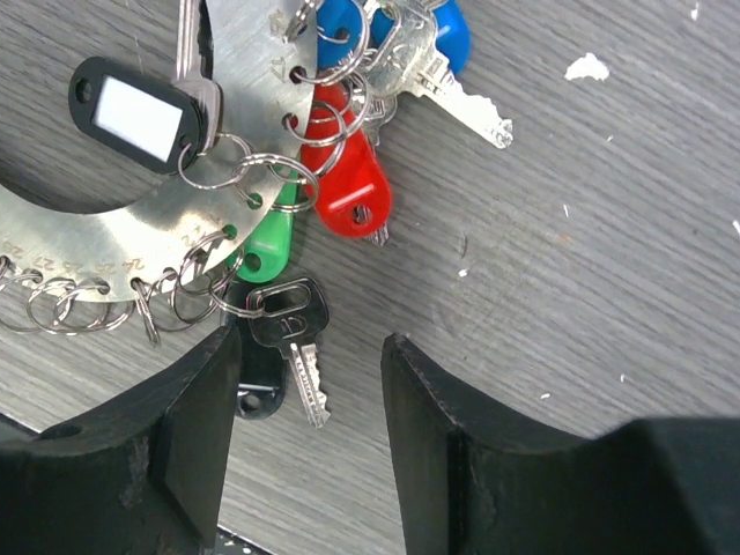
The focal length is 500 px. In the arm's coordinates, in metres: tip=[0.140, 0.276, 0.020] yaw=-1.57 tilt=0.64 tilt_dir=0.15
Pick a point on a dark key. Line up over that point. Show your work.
Dark key: pixel (289, 318)
Going straight down, the gripper lands at: (311, 335)
Gap right in the picture ≈ -0.007 m
Gap up in the picture ≈ 0.006 m
Picture right, in the arm's axes = (cos(yaw), sin(yaw)) = (cos(-1.57), sin(-1.57)) = (0.001, -1.000)
Picture up, in the arm's axes = (-sin(yaw), cos(yaw)) = (1.000, 0.001)
Move = gap right × picture right + gap up × picture up = -0.007 × (0.001, -1.000) + 0.006 × (1.000, 0.001) = (0.006, 0.007) m
New position = tip + move = (0.140, 0.276) + (0.006, 0.007) = (0.146, 0.283) m
Distance to move = √(0.006² + 0.007²) = 0.009 m
Lined up before the move (within 0.02 m)? 0.009 < 0.02, so yes
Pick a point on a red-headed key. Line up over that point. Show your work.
Red-headed key: pixel (352, 185)
Going straight down, the gripper lands at: (311, 335)
Gap right in the picture ≈ 0.012 m
Gap up in the picture ≈ 0.047 m
Picture right, in the arm's axes = (cos(yaw), sin(yaw)) = (cos(-1.57), sin(-1.57)) = (0.001, -1.000)
Picture up, in the arm's axes = (-sin(yaw), cos(yaw)) = (1.000, 0.001)
Move = gap right × picture right + gap up × picture up = 0.012 × (0.001, -1.000) + 0.047 × (1.000, 0.001) = (0.047, -0.012) m
New position = tip + move = (0.140, 0.276) + (0.047, -0.012) = (0.187, 0.264) m
Distance to move = √(0.047² + (-0.012)²) = 0.049 m
Lined up before the move (within 0.02 m)? 0.049 ≥ 0.02, so no
